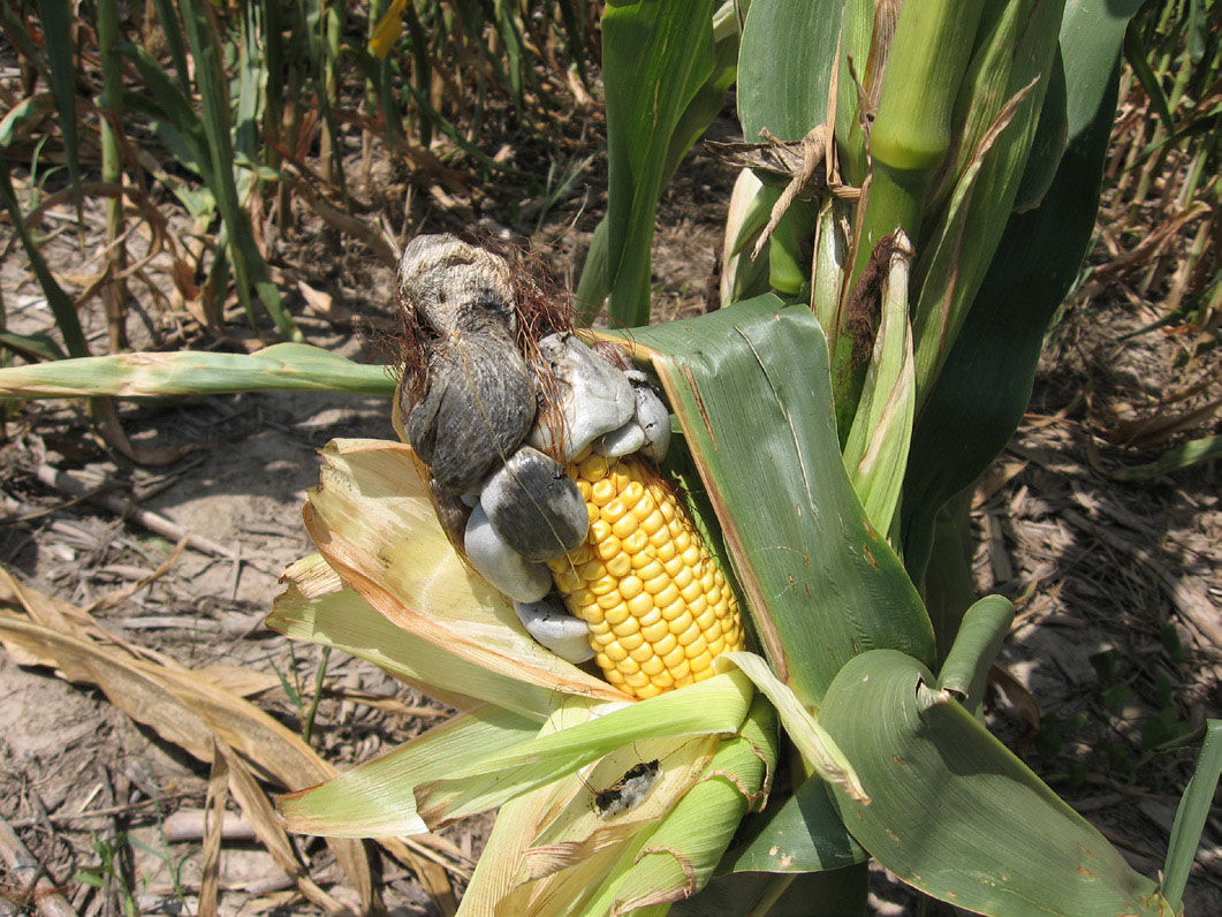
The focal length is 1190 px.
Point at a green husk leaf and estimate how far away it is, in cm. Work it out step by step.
Location: (786, 491)
Opposite edges: (713, 315), (852, 656)
Size in the image = √((852 - 713)² + (656 - 315)²) = 368 px
True size ≈ 9.5 cm
Distance from the camera = focal length × true size / size in the image = 1190 × 9.5 / 368 = 30.7 cm
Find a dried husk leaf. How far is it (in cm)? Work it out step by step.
Location: (422, 567)
Opposite edges: (324, 470), (624, 699)
Size in the image = √((624 - 324)² + (699 - 470)²) = 377 px
True size ≈ 11.2 cm
Distance from the camera = focal length × true size / size in the image = 1190 × 11.2 / 377 = 35.4 cm
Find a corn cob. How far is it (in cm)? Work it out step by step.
Location: (644, 582)
Opposite edges: (598, 455), (683, 684)
Size in the image = √((683 - 598)² + (684 - 455)²) = 244 px
True size ≈ 6.7 cm
Distance from the camera = focal length × true size / size in the image = 1190 × 6.7 / 244 = 32.7 cm
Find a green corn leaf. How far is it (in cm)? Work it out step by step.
Location: (1001, 341)
Opposite edges: (909, 573), (1115, 81)
Size in the image = √((1115 - 909)² + (573 - 81)²) = 533 px
True size ≈ 16.2 cm
Distance from the camera = focal length × true size / size in the image = 1190 × 16.2 / 533 = 36.2 cm
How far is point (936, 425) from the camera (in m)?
0.366
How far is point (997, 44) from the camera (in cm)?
28.9
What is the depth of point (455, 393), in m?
0.294
